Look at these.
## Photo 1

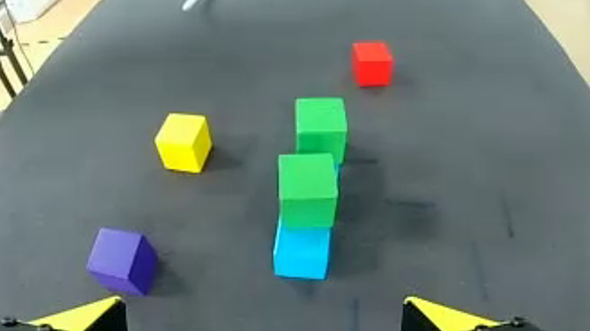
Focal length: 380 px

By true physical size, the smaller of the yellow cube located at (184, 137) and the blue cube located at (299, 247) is the blue cube.
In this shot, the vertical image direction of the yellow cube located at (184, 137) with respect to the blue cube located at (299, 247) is up.
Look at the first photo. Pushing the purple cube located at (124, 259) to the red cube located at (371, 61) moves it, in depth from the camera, farther
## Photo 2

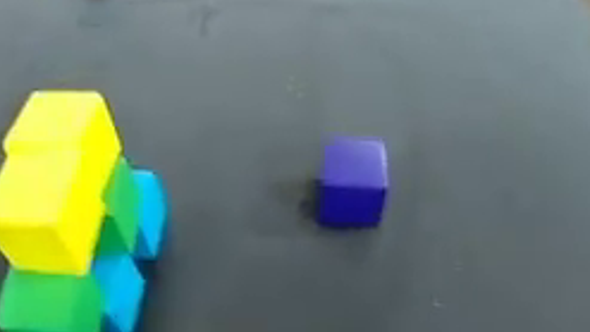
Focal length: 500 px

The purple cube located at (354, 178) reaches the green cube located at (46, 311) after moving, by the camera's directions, 11.8 cm to the left, 5.0 cm down and 6.6 cm back.
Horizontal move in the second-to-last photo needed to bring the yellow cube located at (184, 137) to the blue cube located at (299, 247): right.
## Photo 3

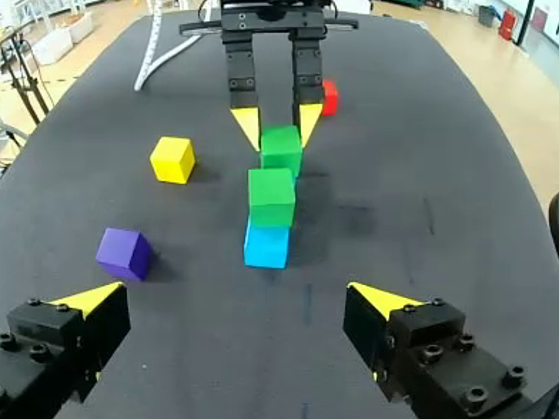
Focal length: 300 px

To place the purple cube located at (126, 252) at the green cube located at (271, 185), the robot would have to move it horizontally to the right in the image.
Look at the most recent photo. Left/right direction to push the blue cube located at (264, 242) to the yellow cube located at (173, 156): left.
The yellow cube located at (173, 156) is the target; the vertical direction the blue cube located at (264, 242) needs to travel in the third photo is up.
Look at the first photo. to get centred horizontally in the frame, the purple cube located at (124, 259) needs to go right.
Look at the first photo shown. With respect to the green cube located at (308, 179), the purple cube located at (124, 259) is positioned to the left in the frame.
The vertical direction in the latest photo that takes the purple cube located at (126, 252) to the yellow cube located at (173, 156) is up.
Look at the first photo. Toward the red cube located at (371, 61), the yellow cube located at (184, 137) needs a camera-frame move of 14.8 cm to the right, 7.2 cm up and 5.6 cm forward.
